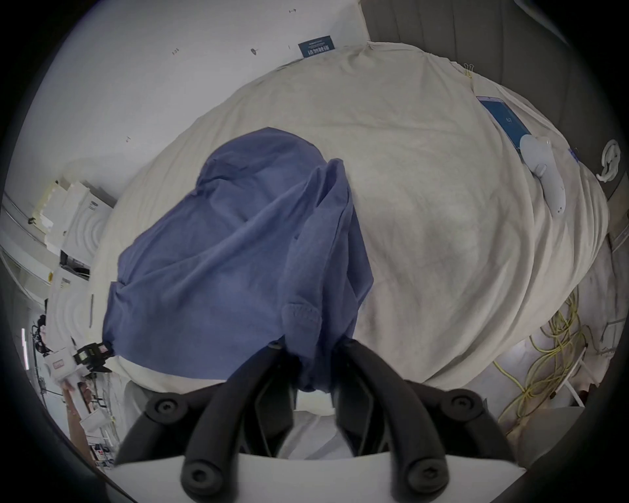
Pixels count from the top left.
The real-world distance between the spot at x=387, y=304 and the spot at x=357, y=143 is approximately 197 mm.
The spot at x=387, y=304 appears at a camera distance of 140 mm.
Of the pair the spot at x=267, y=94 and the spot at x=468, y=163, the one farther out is the spot at x=267, y=94.
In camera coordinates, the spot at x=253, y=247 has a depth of 209 mm.
